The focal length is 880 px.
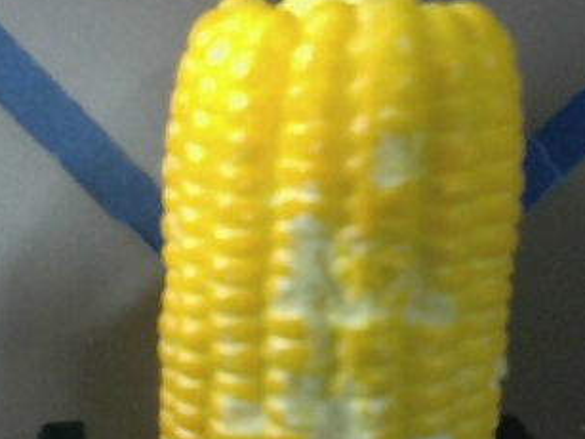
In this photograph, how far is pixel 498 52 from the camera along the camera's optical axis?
0.366ft

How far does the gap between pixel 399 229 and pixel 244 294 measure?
0.021 meters

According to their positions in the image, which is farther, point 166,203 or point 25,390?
point 25,390

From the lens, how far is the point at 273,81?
0.107 metres

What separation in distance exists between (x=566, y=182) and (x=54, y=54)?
0.093m

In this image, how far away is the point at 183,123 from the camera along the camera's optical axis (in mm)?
116

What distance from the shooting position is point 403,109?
105mm

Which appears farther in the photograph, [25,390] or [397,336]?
[25,390]

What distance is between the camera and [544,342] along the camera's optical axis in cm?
16.9

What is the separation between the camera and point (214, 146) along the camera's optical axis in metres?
0.110

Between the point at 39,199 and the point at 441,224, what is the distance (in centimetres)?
7.5

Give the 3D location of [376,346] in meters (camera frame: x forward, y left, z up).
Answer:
(0.110, -0.010, -0.015)

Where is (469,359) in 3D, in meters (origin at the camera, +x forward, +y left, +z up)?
(0.116, -0.022, -0.018)

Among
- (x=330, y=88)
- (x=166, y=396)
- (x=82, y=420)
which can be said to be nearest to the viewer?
(x=330, y=88)

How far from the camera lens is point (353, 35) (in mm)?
106

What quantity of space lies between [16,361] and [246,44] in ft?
0.264

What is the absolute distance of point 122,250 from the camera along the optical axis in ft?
0.509

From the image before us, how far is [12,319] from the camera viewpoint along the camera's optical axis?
0.511 feet

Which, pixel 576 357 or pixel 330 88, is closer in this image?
pixel 330 88

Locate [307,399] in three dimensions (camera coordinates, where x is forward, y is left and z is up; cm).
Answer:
(11.2, -0.2, -2.2)

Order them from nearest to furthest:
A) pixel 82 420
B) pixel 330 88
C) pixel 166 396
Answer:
1. pixel 330 88
2. pixel 166 396
3. pixel 82 420
